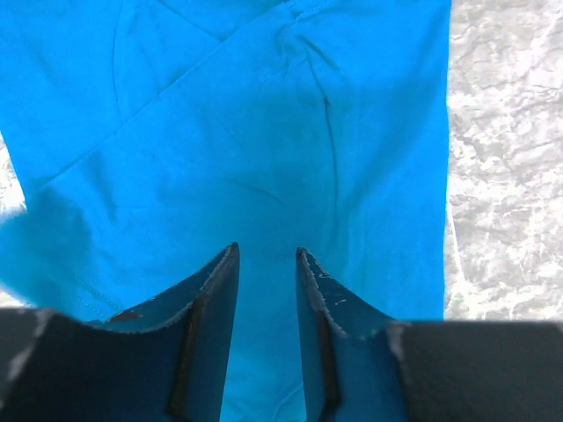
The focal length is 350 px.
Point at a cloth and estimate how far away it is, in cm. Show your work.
Location: (174, 129)
Edge pixels: (27, 211), (444, 211)
Apparent span = 444 - 27 = 417 px
Real span: about 22.3 cm
Depth = focal length * real span / apparent span = 350 * 22.3 / 417 = 18.7 cm
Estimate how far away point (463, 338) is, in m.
0.032
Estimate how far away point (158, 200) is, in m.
0.173
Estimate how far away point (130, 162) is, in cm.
16.8
